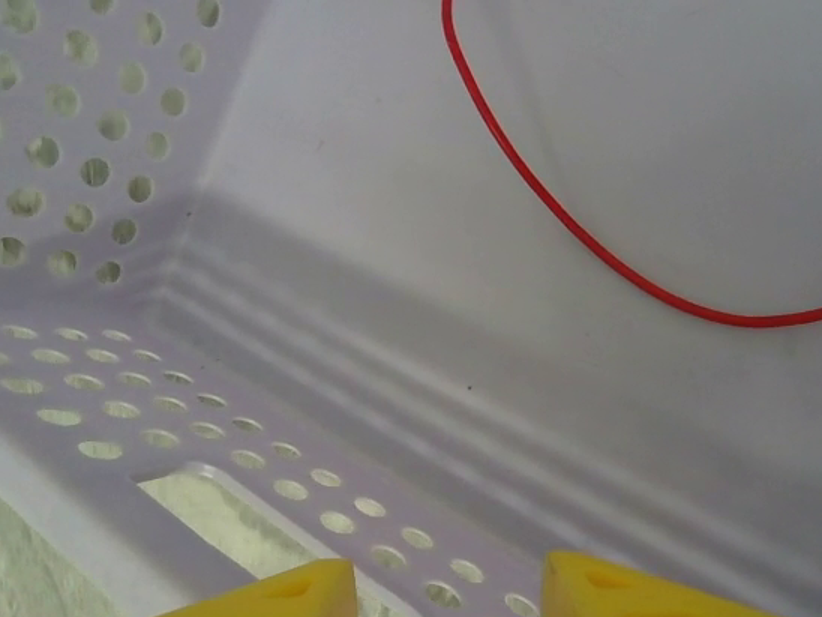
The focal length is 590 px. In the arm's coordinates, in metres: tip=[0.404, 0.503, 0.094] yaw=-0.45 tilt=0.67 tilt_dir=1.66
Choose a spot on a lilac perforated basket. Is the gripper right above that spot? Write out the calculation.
Lilac perforated basket: at (261, 376)
Going straight down, the gripper lands at: (545, 519)
Error right in the image ≈ -0.092 m
Error up in the image ≈ 0.042 m
Image right, in the arm's axes = (cos(yaw), sin(yaw)) = (cos(-0.45), sin(-0.45)) = (0.900, -0.435)
Image up, in the arm's axes = (-sin(yaw), cos(yaw)) = (0.435, 0.900)
Move = error right × image right + error up × image up = -0.092 × (0.900, -0.435) + 0.042 × (0.435, 0.900) = (-0.065, 0.078) m
Goal = tip + move = (0.404, 0.503) + (-0.065, 0.078) = (0.339, 0.581) m
Distance to move = √((-0.065)² + 0.078²) = 0.102 m
Lined up (within 0.02 m)? 0.102 ≥ 0.02, so no
